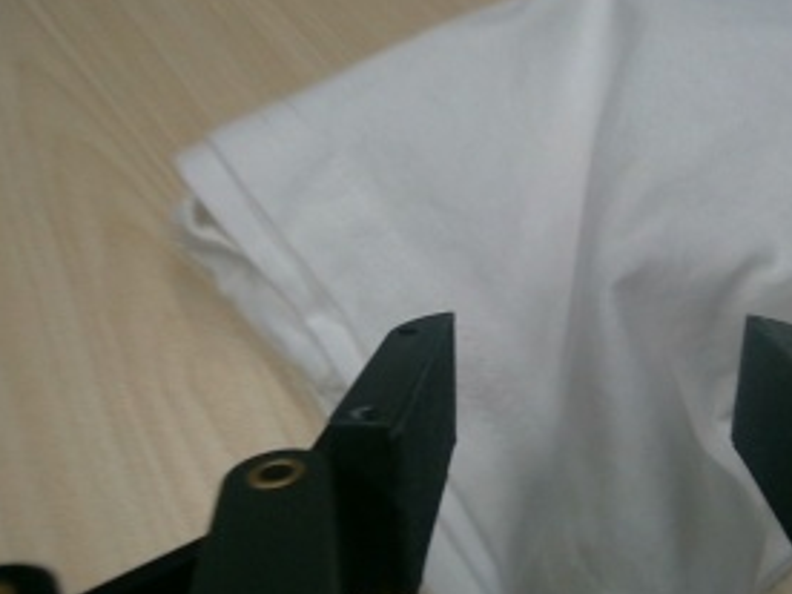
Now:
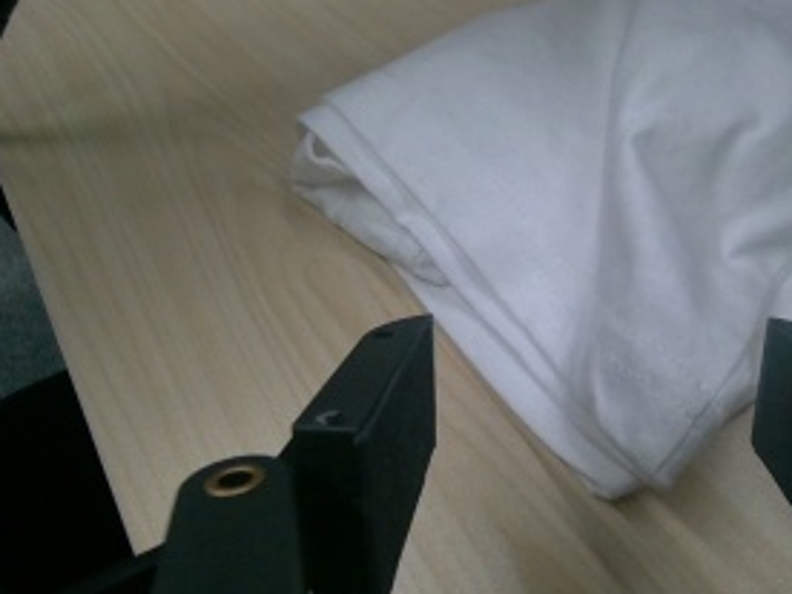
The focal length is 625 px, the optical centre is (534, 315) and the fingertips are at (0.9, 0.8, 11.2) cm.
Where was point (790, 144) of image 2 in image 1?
out of view
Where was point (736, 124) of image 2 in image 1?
[746, 260]
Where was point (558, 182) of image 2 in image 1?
[514, 297]
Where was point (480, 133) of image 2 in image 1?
[418, 214]
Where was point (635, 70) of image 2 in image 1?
[623, 166]
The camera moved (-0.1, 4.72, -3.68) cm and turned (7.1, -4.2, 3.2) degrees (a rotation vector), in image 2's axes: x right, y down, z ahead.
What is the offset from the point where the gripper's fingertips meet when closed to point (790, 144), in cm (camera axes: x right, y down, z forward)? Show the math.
Same point in image 1: out of view, so can't triangulate
Depth by eye ~ 14.9 cm
Right of the camera = (x - centre x) * depth / focal length = (790 - 534) * 14.9 / 625 = 6.1 cm
Down from the camera = (y - centre y) * depth / focal length = (144 - 315) * 14.9 / 625 = -4.1 cm
Offset = (right, down, depth) - fingertips = (6.1, -4.1, 14.9) - (0.9, 0.8, 11.2) = (5.2, -4.9, 3.7) cm
Between the fingers? no
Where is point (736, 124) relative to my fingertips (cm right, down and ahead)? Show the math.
Same point in image 1: (746, 260)
Lens distortion: small
With the camera's turn undone = (746, 260) rotated by (-7.1, 4.2, -3.2) degrees = (796, 324)
Shift in y = 324 - 124 = 200 px
Pixels from centre = 324 - 315 = 9 px
Depth = (focal length * move down - pixels from centre * move ahead) / shift = (625 * 4.72 - 9 * (-3.68)) / 200 = (2950 - (-33.12)) / 200 = 2983.12 / 200 = 14.9 cm
Right of the camera = (x - centre x) * depth / focal length = (736 - 534) * 14.9 / 625 = 4.8 cm
Down from the camera = (y - centre y) * depth / focal length = (124 - 315) * 14.9 / 625 = -4.6 cm
Offset = (right, down, depth) - fingertips = (4.8, -4.6, 14.9) - (0.9, 0.8, 11.2) = (3.9, -5.4, 3.7) cm
Between the fingers? no
